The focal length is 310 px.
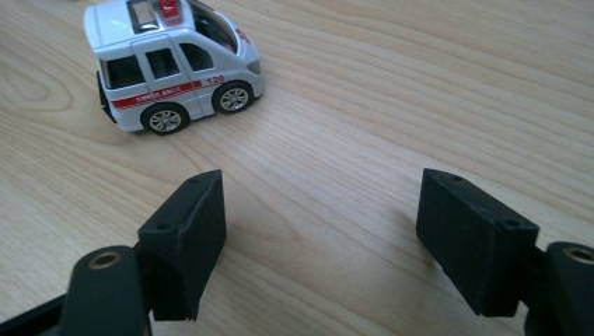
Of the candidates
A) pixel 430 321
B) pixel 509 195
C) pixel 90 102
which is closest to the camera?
pixel 430 321

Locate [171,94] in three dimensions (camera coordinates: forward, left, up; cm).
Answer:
(11.5, 4.7, 2.8)

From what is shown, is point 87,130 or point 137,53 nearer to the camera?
point 137,53

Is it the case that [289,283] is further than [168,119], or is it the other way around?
[168,119]

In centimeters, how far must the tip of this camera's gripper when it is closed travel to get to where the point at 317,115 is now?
3.5

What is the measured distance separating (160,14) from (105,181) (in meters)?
0.065

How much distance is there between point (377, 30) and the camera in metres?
0.162

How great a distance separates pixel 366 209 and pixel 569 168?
8.5 cm

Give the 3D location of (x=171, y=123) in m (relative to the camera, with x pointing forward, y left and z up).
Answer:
(0.123, 0.051, 0.018)

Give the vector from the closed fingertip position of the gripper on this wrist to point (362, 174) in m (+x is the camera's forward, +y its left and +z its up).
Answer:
(0.005, -0.017, 0.004)

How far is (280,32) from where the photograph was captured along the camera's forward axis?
16.0cm

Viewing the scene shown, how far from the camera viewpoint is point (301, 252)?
0.337 feet

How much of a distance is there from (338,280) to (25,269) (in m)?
0.102

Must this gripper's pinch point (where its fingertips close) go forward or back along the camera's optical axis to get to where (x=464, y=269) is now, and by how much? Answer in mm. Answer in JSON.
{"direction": "back", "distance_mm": 42}

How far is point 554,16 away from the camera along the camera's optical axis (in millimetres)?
170

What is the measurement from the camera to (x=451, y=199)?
75 millimetres

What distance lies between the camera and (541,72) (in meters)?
0.147

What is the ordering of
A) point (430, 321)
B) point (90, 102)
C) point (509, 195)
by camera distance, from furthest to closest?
point (90, 102)
point (509, 195)
point (430, 321)

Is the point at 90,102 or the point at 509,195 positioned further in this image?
the point at 90,102

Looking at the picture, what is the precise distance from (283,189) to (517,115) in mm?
109

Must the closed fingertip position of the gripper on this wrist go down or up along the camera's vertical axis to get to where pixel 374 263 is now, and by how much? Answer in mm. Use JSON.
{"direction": "down", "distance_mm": 25}

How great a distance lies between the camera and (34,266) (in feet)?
0.326

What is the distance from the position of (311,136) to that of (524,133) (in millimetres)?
91

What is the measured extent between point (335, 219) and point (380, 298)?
29 millimetres

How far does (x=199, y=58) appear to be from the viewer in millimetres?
113

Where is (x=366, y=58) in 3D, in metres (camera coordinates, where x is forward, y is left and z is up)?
(0.151, -0.035, 0.055)

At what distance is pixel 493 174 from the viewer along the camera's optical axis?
0.389ft
